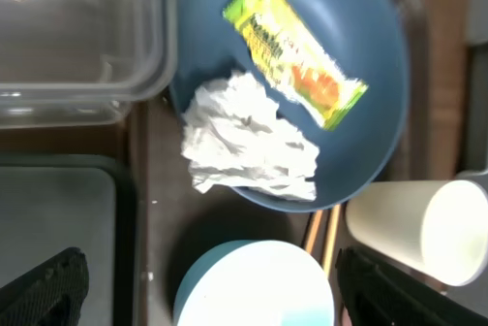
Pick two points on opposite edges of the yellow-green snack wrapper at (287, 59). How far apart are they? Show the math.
Actual span ≈ 5.2 cm
Endpoints: (266, 79), (313, 36)
Span in the image = √((313 - 266)² + (79 - 36)²) = 64 px
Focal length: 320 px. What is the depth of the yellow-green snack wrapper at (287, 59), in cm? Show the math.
Depth = focal length × actual span / span in the image = 320 × 5.2 / 64 = 26.0 cm
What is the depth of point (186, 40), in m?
0.228
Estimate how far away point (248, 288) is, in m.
0.248
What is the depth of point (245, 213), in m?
0.257
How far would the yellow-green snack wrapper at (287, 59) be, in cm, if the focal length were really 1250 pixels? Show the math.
Depth = focal length × actual span / span in the image = 1250 × 5.2 / 64 = 101.6 cm
